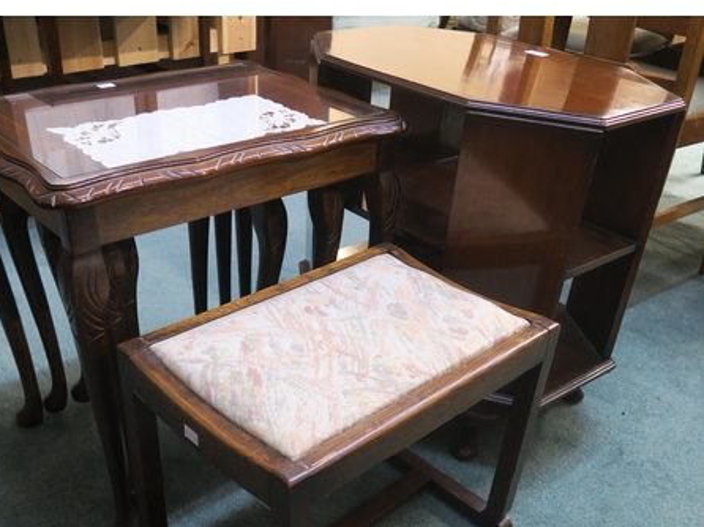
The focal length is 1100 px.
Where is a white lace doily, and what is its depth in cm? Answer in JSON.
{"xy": [183, 130], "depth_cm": 138.1}
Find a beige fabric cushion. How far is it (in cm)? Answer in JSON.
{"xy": [332, 349], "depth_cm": 124.3}
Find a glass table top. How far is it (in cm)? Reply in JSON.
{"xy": [153, 120], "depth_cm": 141.0}
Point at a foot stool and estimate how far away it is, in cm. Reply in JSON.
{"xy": [322, 420], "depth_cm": 115.3}
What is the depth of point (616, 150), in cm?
156.7
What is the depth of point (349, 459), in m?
1.142
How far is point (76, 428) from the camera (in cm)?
167.4
